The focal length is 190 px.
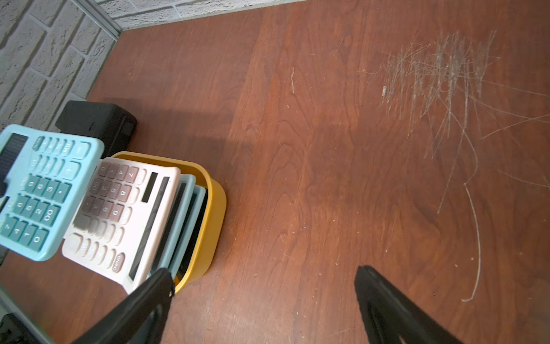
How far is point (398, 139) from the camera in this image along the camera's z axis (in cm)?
25.8

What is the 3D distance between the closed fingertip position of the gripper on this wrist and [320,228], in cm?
17.8

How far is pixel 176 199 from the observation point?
0.23m

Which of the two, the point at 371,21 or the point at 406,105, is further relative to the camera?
the point at 371,21

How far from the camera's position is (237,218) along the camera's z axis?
298 millimetres

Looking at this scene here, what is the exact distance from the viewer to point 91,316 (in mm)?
331

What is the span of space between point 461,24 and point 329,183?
28.7 cm

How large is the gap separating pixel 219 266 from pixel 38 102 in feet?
2.25

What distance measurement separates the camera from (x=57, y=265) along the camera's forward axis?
15.48 inches

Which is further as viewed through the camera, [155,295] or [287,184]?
[287,184]

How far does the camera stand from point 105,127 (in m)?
0.39

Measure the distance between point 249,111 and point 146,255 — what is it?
0.843 feet

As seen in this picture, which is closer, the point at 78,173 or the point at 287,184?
the point at 78,173

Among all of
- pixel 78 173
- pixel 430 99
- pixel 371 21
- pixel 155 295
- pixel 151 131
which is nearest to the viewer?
pixel 155 295

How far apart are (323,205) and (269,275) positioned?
11.4cm

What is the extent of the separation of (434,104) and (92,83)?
904 mm

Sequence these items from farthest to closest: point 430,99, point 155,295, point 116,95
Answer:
point 116,95
point 430,99
point 155,295

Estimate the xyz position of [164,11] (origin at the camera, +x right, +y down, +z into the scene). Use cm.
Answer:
(-28.9, -42.2, 55.4)

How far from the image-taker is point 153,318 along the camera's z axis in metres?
0.08

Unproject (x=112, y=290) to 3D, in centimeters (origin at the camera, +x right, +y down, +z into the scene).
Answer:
(-26.4, 19.7, 33.3)

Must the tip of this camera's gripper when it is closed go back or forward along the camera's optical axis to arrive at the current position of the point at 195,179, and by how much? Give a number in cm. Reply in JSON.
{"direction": "forward", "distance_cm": 13.5}

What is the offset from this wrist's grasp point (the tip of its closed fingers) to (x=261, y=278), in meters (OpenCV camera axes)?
(-0.005, 0.088, 0.165)

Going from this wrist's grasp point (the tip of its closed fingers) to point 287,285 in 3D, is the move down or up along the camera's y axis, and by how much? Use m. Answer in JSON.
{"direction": "down", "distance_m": 0.089}

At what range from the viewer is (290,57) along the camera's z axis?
36.2 centimetres

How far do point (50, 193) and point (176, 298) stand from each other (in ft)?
0.67

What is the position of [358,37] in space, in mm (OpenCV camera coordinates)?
(159, -208, 327)

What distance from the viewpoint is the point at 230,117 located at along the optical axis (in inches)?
14.33
